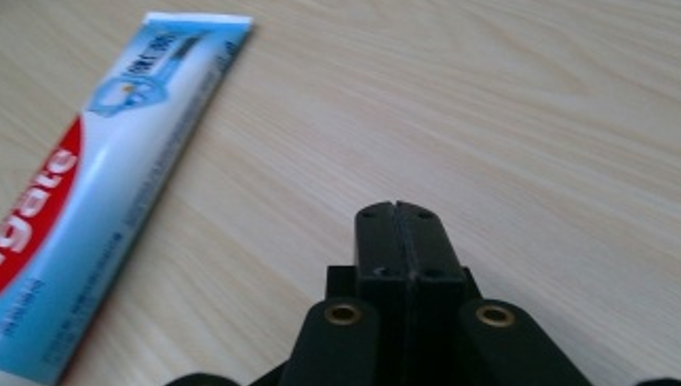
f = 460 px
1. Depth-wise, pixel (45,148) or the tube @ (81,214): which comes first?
tube @ (81,214)
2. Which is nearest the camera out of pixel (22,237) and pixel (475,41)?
pixel (22,237)
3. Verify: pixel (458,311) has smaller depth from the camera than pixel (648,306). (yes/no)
yes
